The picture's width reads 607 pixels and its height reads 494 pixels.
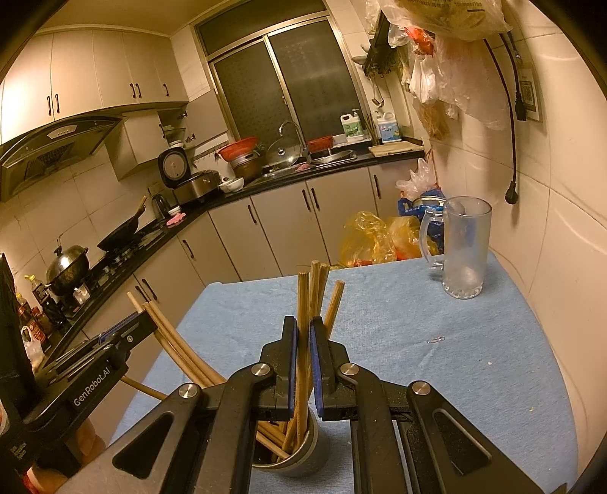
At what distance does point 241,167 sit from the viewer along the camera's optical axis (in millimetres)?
1587

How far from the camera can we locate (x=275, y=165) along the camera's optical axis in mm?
1751

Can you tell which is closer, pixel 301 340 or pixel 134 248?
pixel 301 340

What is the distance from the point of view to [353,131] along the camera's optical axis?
1512 millimetres

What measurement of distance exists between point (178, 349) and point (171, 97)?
202.0cm

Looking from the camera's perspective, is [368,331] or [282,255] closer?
[368,331]

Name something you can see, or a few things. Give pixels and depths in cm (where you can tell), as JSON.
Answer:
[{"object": "blue cloth", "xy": [436, 323], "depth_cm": 29.5}, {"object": "frosted glass mug", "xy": [465, 247]}, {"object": "metal cup", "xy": [304, 454]}]

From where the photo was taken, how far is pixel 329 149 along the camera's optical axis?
5.016ft

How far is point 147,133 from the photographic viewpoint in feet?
3.927

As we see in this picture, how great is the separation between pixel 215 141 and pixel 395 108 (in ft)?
4.714

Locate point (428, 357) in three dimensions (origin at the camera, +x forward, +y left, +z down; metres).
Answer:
(0.256, -0.171, 0.125)

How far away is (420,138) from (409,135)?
20.6cm

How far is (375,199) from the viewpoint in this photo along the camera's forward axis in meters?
1.241

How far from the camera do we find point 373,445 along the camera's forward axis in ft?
0.143

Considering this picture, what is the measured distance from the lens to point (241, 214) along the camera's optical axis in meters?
1.466

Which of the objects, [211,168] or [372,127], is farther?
[211,168]

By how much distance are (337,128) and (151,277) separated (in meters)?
1.638

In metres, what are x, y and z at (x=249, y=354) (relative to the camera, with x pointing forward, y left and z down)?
(0.360, 0.082, 0.151)
